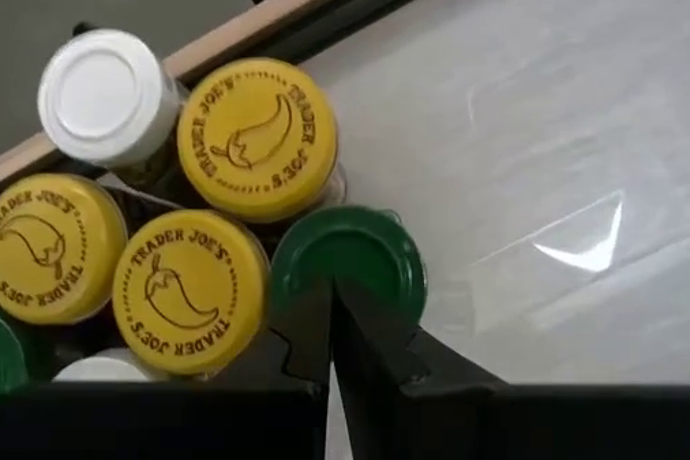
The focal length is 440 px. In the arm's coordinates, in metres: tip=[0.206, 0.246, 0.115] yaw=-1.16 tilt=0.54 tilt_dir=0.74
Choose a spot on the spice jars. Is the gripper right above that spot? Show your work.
Spice jars: at (197, 243)
Going straight down, the gripper lands at: (361, 292)
Offset right in the image ≈ -0.042 m
Offset up in the image ≈ 0.015 m
Image right, in the arm's axes = (cos(yaw), sin(yaw)) = (cos(-1.16), sin(-1.16)) = (0.399, -0.917)
Image up, in the arm's axes = (-sin(yaw), cos(yaw)) = (0.917, 0.399)
Move = offset right × image right + offset up × image up = -0.042 × (0.399, -0.917) + 0.015 × (0.917, 0.399) = (-0.003, 0.044) m
Goal = tip + move = (0.206, 0.246) + (-0.003, 0.044) = (0.203, 0.290) m
Length of the move = √((-0.003)² + 0.044²) = 0.044 m
Lined up (within 0.02 m)? 0.044 ≥ 0.02, so no
